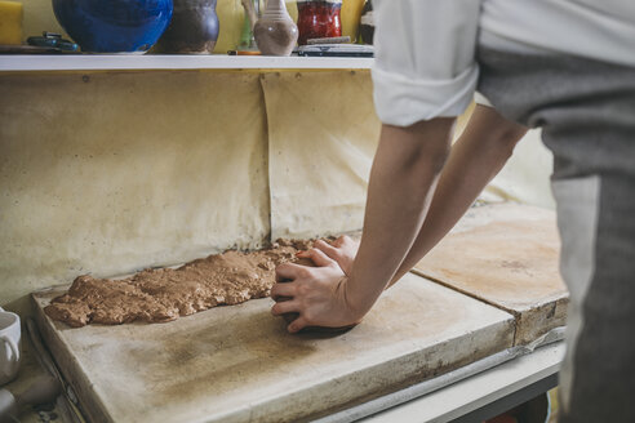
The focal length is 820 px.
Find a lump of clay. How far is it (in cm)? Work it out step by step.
Position in the image: (173, 289)
Edge pixels: (49, 315), (310, 245)
Span in pixels = √((310 − 49)² + (315 − 245)²) = 270 px
Real span ≈ 39.0 cm
Distance = focal length × real span / span in pixels = 820 × 39.0 / 270 = 118.4 cm
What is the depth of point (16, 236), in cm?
120.5
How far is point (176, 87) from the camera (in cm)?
129.9
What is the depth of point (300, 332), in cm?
106.5
